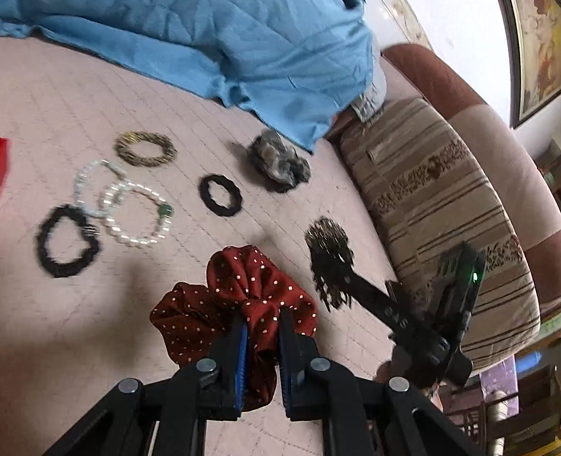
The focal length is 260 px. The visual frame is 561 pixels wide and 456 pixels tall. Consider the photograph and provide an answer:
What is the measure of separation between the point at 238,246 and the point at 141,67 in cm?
31.9

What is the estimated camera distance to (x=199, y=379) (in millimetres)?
66

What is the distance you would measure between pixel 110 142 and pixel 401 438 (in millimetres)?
297

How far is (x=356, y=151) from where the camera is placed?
2.251 ft

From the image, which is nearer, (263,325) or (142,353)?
(263,325)

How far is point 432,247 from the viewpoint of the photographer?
51.8cm

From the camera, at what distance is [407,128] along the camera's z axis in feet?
1.955

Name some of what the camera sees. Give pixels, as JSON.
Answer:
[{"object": "bed", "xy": [59, 96]}]

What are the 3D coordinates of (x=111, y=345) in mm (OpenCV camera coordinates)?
(-114, 78, 131)

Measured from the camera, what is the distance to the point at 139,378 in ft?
0.431

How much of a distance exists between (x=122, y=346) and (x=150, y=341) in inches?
0.89

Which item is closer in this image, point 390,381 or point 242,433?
point 390,381

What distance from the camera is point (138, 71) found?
286 mm

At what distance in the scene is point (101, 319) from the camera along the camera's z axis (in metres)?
0.135

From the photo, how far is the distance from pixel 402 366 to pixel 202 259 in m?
0.203

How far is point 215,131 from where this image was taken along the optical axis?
13.60 inches

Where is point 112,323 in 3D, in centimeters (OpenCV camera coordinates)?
(-11.6, 6.4, 14.0)

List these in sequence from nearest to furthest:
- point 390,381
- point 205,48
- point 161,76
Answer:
point 390,381
point 161,76
point 205,48
